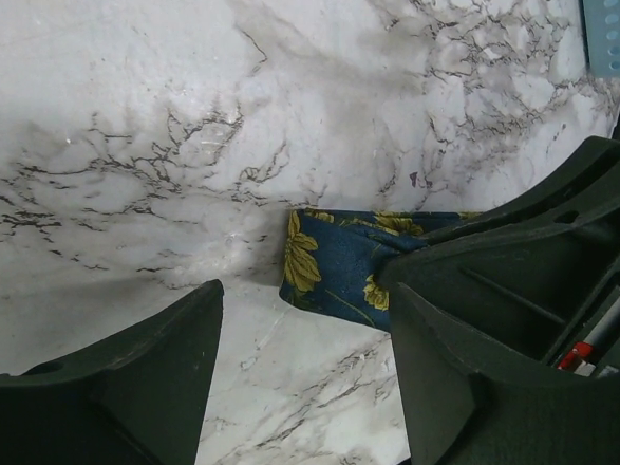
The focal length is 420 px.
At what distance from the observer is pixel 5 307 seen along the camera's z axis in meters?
0.130

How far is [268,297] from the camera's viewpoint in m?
0.195

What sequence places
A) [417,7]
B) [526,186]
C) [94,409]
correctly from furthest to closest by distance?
[526,186] → [417,7] → [94,409]

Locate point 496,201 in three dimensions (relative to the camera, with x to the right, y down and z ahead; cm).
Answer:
(14.7, -2.5, 32.1)

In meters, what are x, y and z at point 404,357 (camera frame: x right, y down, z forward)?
(0.027, 0.036, 0.118)

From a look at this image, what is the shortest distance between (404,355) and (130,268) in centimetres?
10.1

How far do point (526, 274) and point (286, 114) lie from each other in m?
0.124

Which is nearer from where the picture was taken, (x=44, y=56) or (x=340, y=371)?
(x=44, y=56)

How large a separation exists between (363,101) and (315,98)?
0.105ft

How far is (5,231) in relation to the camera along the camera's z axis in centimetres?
12.6

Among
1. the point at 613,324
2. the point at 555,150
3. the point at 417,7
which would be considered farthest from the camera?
the point at 555,150

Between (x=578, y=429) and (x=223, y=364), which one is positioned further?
(x=223, y=364)

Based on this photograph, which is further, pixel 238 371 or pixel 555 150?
pixel 555 150

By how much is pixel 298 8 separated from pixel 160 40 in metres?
0.063

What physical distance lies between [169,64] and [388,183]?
0.131 metres

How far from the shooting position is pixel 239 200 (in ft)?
0.573

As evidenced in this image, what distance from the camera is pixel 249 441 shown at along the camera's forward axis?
0.671ft

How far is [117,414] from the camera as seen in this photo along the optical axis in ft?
0.243

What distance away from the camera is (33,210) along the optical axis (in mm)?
130

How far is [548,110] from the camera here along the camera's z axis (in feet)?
1.148

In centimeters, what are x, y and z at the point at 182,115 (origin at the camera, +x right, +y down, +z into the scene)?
(-4.7, -4.3, 15.3)

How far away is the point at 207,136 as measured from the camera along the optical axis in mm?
161

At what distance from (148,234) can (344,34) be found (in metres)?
0.126
